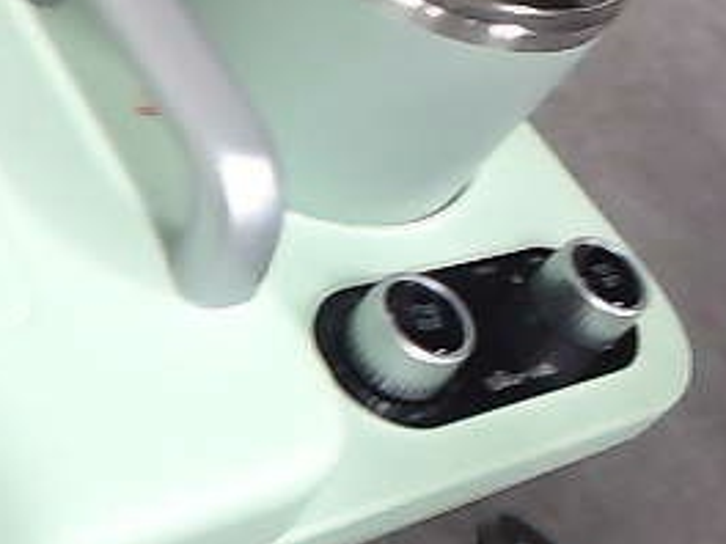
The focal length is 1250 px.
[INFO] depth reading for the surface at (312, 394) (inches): 12
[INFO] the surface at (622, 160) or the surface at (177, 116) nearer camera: surface at (177, 116)
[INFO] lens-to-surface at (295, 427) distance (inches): 12
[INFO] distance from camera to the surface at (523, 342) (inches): 16
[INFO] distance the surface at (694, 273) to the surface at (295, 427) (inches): 13
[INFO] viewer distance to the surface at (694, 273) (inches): 23
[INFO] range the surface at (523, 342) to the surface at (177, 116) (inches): 6
